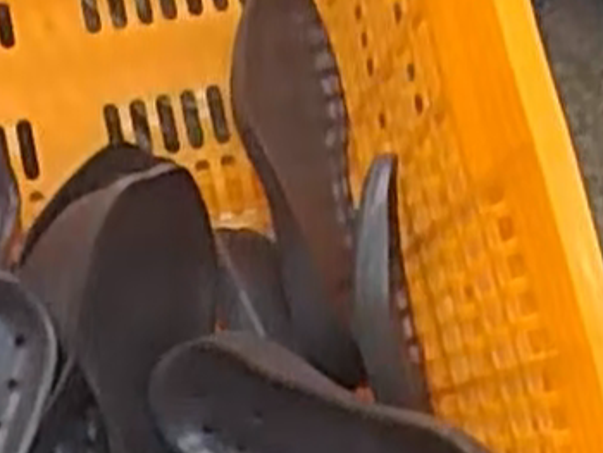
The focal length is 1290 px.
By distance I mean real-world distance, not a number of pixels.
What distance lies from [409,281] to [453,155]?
157 millimetres

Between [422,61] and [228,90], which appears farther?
[228,90]

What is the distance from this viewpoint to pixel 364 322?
0.893 m

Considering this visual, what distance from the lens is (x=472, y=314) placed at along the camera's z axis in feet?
2.439

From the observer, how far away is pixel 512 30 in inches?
23.92

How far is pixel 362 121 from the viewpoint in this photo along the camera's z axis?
3.056 feet

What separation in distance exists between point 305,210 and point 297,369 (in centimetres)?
18.4

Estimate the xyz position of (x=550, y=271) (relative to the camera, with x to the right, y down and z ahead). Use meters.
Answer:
(0.119, 0.021, 0.612)

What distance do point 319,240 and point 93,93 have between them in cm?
20.7

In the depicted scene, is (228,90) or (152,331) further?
(228,90)

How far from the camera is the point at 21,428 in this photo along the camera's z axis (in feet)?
2.646

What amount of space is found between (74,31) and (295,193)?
221 mm

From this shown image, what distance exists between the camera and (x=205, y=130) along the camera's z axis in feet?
3.226

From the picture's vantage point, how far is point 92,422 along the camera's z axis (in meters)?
0.879

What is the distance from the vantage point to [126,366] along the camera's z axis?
817 mm

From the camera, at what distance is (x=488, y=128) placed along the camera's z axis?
64.6cm

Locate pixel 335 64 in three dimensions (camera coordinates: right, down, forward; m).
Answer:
(0.025, -0.122, 0.965)

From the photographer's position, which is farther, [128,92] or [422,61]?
[128,92]

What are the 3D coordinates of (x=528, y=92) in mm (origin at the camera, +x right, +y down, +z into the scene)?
(107, -64, 606)

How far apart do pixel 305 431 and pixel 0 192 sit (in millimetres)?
278

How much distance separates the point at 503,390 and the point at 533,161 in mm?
156
